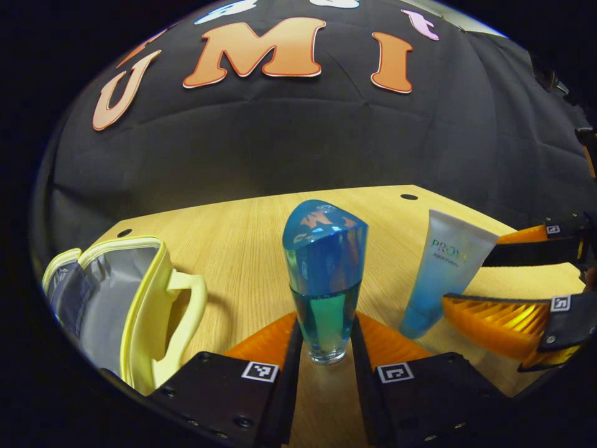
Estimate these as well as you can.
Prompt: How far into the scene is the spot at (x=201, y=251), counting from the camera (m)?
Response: around 0.354 metres

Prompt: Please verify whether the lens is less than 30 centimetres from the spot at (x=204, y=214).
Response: no

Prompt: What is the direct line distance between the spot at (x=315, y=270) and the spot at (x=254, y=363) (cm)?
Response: around 5.9 centimetres

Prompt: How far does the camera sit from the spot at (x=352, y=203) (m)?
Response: around 0.527 metres

